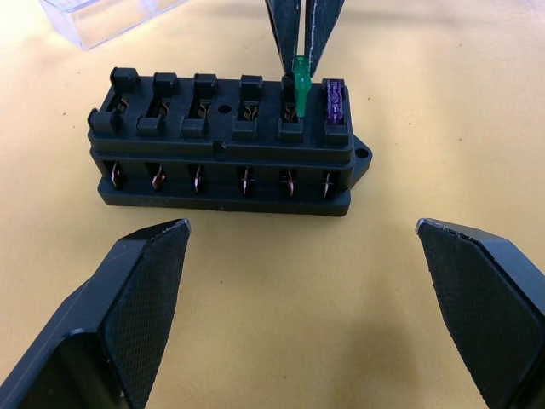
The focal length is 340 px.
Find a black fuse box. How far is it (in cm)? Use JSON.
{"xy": [203, 141], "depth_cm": 11.1}
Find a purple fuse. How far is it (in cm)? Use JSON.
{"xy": [335, 114], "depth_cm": 10.9}
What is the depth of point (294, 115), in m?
0.118
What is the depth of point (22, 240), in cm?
12.2
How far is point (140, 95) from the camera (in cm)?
12.1
